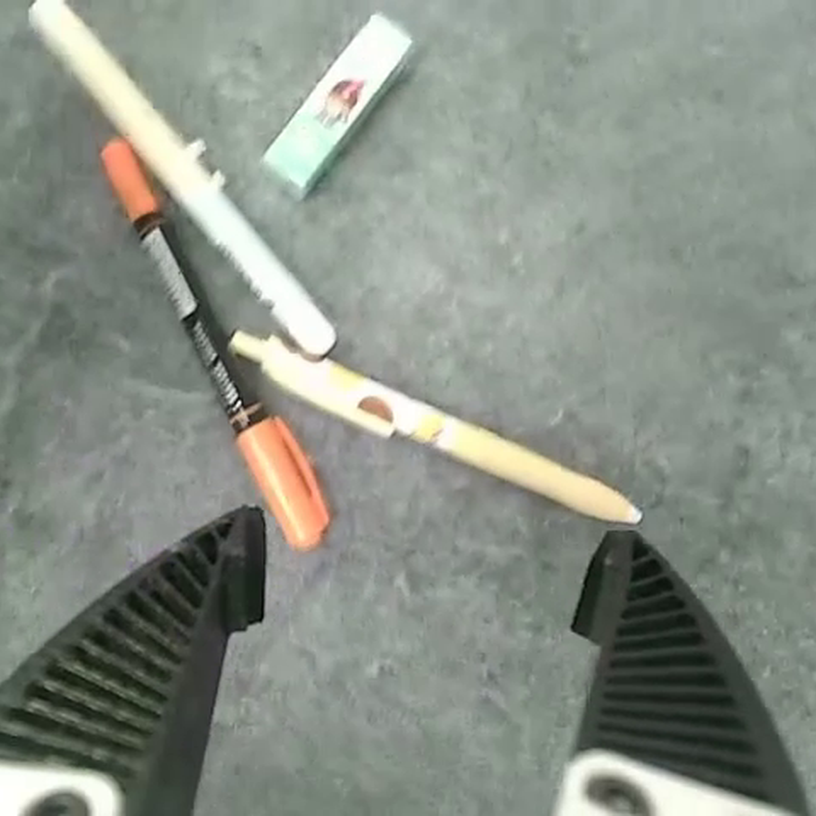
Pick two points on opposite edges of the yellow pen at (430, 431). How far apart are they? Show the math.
True span ≈ 14.6 cm
Edge pixels: (231, 343), (635, 522)
Span in pixels = √((635 − 231)² + (522 − 343)²) = 442 px
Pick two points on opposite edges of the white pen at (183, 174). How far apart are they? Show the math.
True span ≈ 1.3 cm
Edge pixels: (167, 188), (199, 162)
Span in pixels = √((199 − 167)² + (188 − 162)²) = 41 px
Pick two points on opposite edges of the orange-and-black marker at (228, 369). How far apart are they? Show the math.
True span ≈ 14.5 cm
Edge pixels: (110, 143), (319, 542)
Span in pixels = √((319 − 110)² + (542 − 143)²) = 450 px
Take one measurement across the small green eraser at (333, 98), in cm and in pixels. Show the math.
True span ≈ 1.8 cm
Edge pixels: (317, 86), (362, 120)
Span in pixels = √((362 − 317)² + (120 − 86)²) = 56 px
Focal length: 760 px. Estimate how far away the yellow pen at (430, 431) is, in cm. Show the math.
Distance = focal length × true span ÷ span in pixels = 760 × 14.6 ÷ 442 = 25.1 cm
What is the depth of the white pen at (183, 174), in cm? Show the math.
Distance = focal length × true span ÷ span in pixels = 760 × 1.3 ÷ 41 = 24.1 cm
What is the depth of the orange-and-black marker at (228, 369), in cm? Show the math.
Distance = focal length × true span ÷ span in pixels = 760 × 14.5 ÷ 450 = 24.5 cm
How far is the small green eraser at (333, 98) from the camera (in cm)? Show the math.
Distance = focal length × true span ÷ span in pixels = 760 × 1.8 ÷ 56 = 24.4 cm
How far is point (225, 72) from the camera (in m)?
0.262
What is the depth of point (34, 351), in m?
0.248
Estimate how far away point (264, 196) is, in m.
0.259
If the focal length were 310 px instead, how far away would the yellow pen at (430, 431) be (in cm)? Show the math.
Distance = focal length × true span ÷ span in pixels = 310 × 14.6 ÷ 442 = 10.2 cm
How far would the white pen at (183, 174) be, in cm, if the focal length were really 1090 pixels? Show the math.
Distance = focal length × true span ÷ span in pixels = 1090 × 1.3 ÷ 41 = 34.6 cm
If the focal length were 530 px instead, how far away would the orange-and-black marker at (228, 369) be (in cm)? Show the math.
Distance = focal length × true span ÷ span in pixels = 530 × 14.5 ÷ 450 = 17.1 cm
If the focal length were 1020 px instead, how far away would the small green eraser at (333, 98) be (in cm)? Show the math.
Distance = focal length × true span ÷ span in pixels = 1020 × 1.8 ÷ 56 = 32.8 cm
